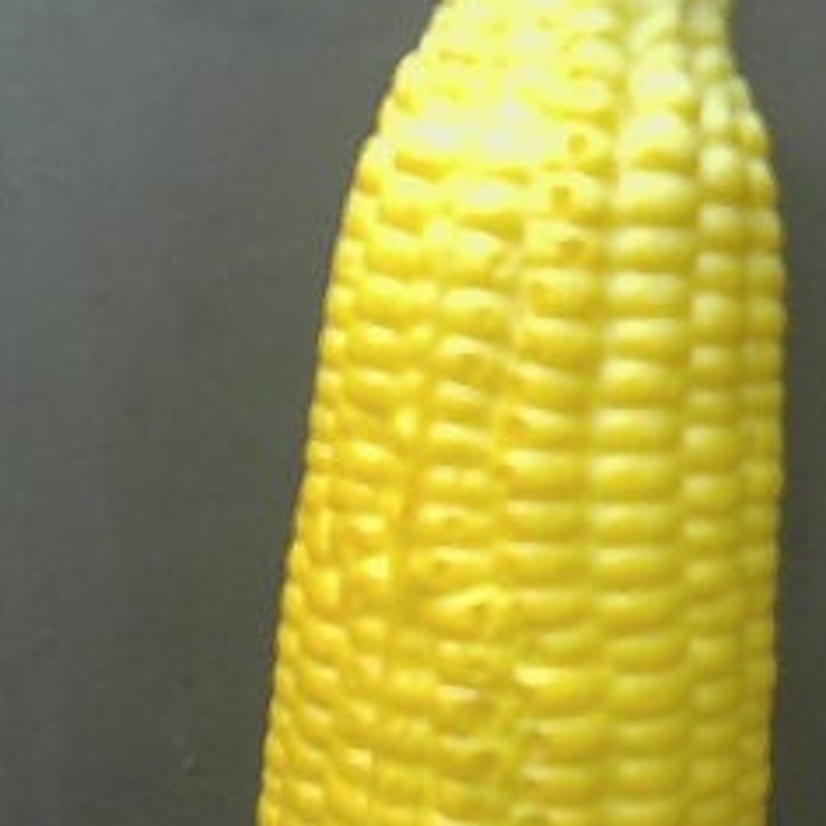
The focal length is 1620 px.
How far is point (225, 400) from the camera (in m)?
0.181
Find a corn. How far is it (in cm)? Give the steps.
Position in the image: (512, 792)
Edge pixels: (306, 462), (778, 495)
Span in pixels = sqrt((778 - 306)^2 + (495 - 462)^2) = 473 px
Actual span: about 4.3 cm
Distance = focal length * actual span / span in pixels = 1620 * 4.3 / 473 = 14.7 cm
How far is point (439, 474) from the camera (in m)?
0.137
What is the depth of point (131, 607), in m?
0.188
